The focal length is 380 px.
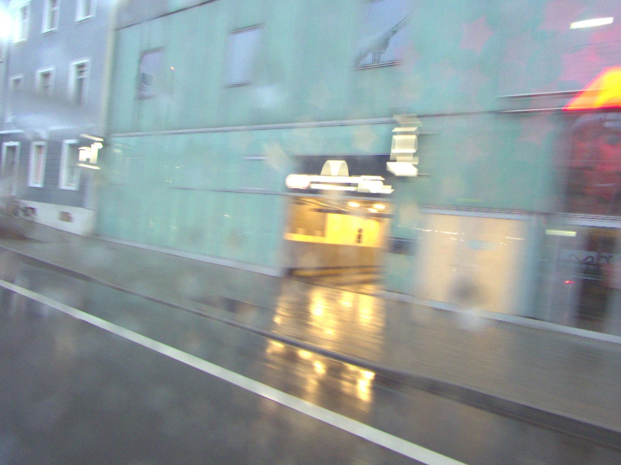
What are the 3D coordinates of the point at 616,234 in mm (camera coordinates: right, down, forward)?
(6076, 50, 7887)

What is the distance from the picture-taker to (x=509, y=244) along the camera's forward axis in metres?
8.82

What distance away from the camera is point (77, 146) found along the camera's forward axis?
18233 mm

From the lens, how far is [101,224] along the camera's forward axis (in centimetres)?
1693

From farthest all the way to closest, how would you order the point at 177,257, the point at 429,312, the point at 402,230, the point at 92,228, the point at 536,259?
the point at 92,228, the point at 177,257, the point at 402,230, the point at 429,312, the point at 536,259

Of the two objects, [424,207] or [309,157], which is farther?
[309,157]

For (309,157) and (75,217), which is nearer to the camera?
(309,157)

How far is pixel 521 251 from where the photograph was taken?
8.65m

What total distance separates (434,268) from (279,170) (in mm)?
5480

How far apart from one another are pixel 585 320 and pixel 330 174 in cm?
677

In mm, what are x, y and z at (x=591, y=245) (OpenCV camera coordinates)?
(5725, 256, 8058)

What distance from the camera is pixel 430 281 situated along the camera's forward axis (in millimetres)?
9597

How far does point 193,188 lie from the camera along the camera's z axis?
1394 cm

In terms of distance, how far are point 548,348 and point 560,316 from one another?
175cm

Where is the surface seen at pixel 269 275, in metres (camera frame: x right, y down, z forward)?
(-1.30, 1.31, 11.96)

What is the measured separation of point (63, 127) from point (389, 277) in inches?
687

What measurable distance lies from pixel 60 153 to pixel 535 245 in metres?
20.4

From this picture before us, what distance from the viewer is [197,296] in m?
8.06

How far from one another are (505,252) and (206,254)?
9.36m

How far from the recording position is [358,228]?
137 ft

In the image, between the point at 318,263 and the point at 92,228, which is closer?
the point at 318,263

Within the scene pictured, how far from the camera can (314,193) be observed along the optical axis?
37.5ft

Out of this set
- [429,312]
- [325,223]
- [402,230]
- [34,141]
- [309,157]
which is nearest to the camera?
[429,312]
